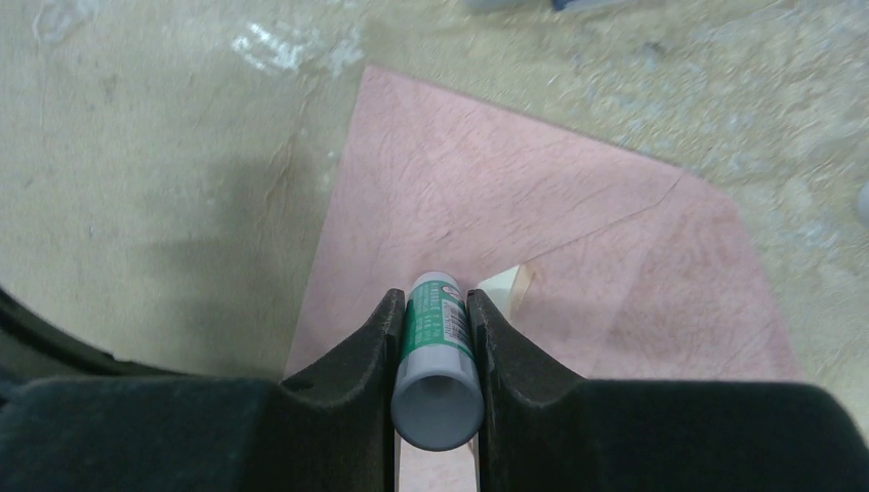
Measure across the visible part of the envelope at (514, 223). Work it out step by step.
True size ≈ 14.4 cm
Edge pixels: (325, 220), (742, 227)
Size in the image = √((742 − 325)² + (227 − 220)²) = 417 px
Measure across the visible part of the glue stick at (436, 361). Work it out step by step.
True size ≈ 1.8 cm
Edge pixels: (397, 369), (473, 354)
Size in the image = √((473 − 397)² + (369 − 354)²) = 77 px
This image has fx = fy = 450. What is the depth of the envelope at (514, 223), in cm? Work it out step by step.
Distance = focal length × true size / size in the image = 450 × 14.4 / 417 = 15.5 cm
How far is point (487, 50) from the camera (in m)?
0.143
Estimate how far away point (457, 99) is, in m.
0.148
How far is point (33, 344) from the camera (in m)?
0.103
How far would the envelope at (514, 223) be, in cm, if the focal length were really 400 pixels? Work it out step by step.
Distance = focal length × true size / size in the image = 400 × 14.4 / 417 = 13.8 cm
